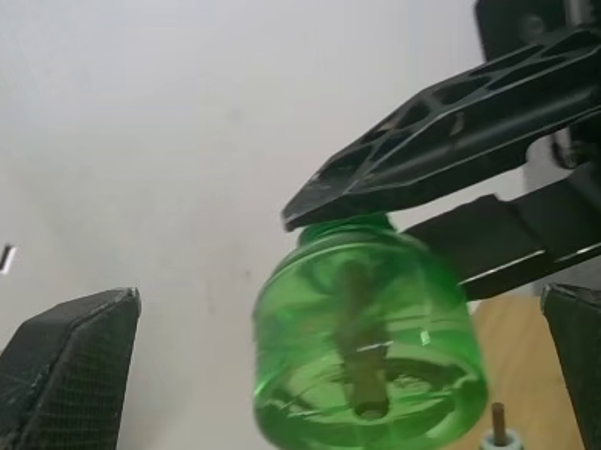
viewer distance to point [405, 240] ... 11.5 centimetres.
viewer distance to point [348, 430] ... 10.7 centimetres.
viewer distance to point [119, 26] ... 23.1 centimetres.
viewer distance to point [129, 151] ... 23.5 centimetres.
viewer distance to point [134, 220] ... 23.8 centimetres.
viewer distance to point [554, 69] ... 11.3 centimetres.
